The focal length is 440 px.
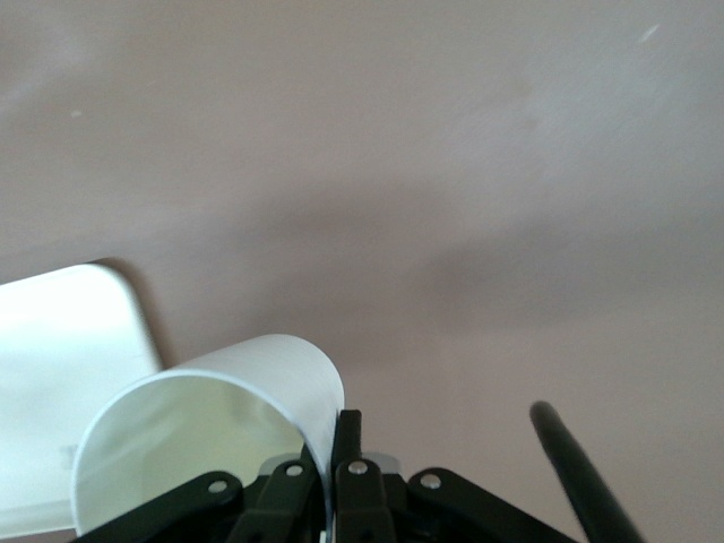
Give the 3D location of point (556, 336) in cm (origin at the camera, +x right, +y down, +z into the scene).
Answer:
(13.3, 4.4, 30.2)

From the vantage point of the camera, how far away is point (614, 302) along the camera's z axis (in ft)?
0.956

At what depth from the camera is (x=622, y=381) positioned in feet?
0.989

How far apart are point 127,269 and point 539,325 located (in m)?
0.310

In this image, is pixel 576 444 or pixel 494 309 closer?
pixel 576 444

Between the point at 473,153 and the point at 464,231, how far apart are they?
5.1 cm

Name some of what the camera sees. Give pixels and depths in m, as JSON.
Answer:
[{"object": "tray", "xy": [68, 341], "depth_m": 0.358}]

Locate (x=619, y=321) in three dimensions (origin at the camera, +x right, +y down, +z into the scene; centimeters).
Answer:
(17.2, 3.3, 29.4)

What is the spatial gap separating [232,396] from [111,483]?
66 millimetres

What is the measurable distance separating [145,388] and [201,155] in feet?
0.715

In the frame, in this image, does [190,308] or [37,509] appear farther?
[37,509]

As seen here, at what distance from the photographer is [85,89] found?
314mm

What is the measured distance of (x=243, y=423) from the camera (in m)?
0.194

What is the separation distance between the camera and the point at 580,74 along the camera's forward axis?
26.6 cm

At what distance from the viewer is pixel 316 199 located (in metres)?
0.307

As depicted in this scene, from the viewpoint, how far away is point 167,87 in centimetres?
30.5

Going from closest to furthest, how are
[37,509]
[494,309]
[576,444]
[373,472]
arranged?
[373,472] < [576,444] < [494,309] < [37,509]

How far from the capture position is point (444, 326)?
0.312 metres
